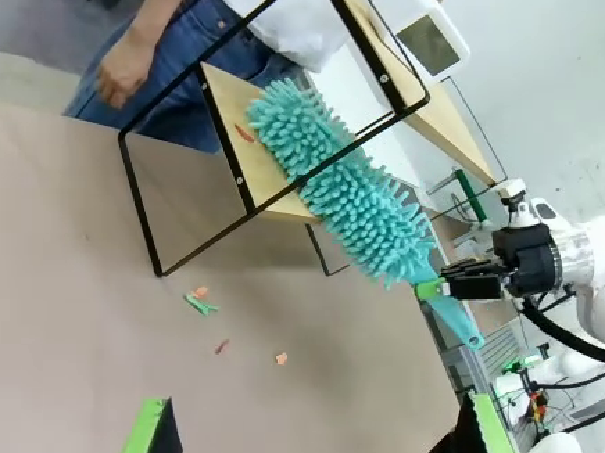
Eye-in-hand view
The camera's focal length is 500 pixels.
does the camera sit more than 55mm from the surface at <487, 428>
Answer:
Yep
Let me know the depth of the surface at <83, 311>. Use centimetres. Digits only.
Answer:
46
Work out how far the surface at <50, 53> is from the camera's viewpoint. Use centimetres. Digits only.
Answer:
170
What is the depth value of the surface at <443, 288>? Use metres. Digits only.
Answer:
0.60
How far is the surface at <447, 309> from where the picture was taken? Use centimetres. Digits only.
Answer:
61
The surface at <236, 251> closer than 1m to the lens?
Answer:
Yep
